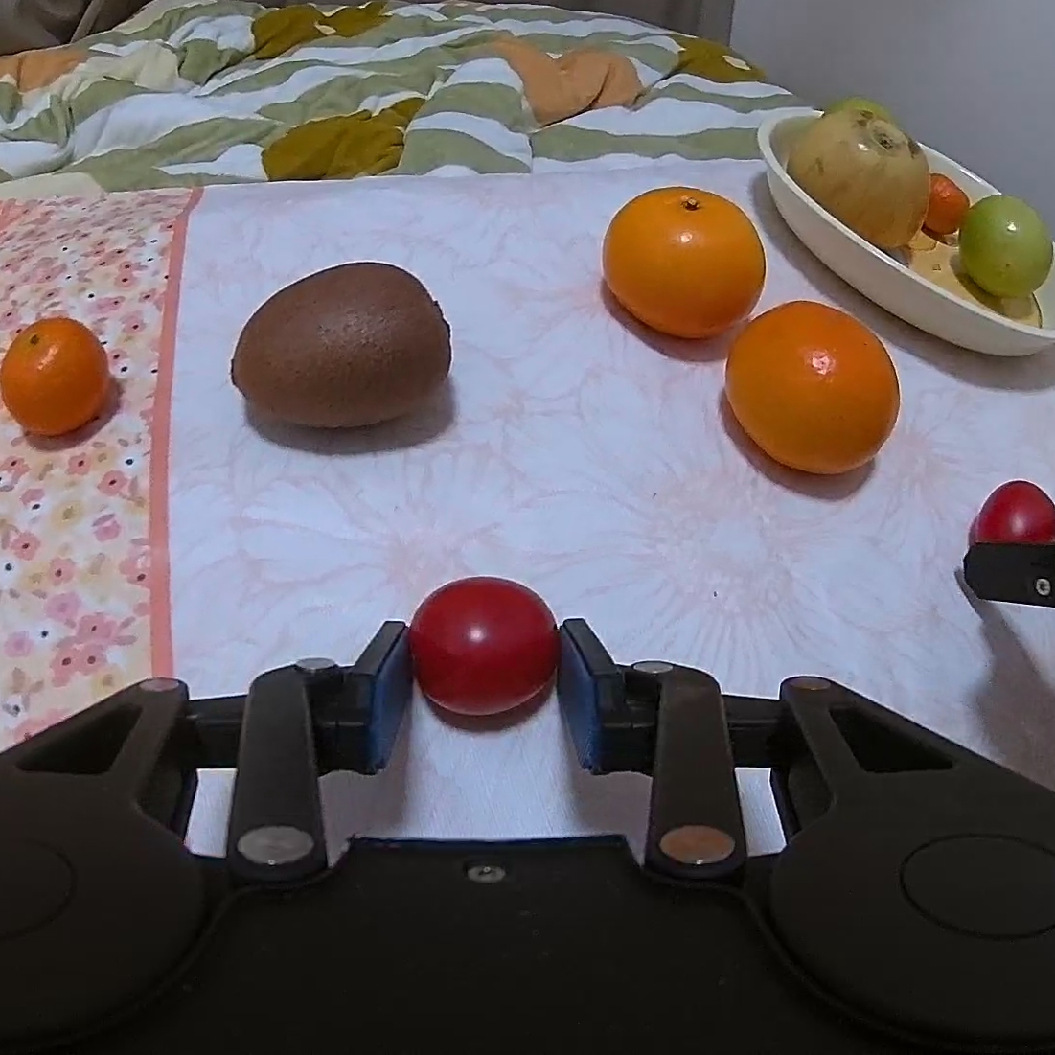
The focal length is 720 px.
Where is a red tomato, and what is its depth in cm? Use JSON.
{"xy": [482, 637], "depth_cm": 14.2}
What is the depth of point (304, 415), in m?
0.193
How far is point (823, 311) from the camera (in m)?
0.204
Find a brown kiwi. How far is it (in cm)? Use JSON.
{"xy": [354, 343], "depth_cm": 18.9}
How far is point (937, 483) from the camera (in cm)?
22.1
